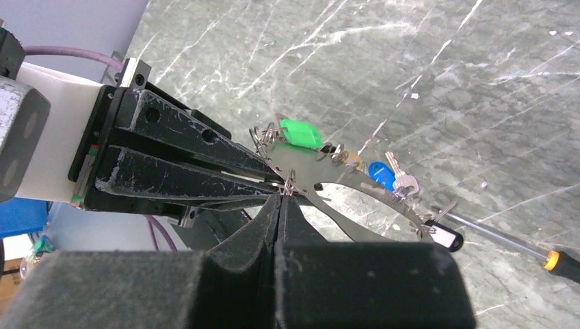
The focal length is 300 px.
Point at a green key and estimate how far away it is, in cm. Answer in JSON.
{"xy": [303, 136], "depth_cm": 18.1}
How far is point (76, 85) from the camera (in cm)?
13.4
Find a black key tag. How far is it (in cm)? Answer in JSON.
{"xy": [446, 236], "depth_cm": 29.3}
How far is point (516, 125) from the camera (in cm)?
27.0
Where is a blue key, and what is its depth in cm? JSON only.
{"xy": [375, 167], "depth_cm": 33.1}
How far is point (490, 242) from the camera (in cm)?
27.8
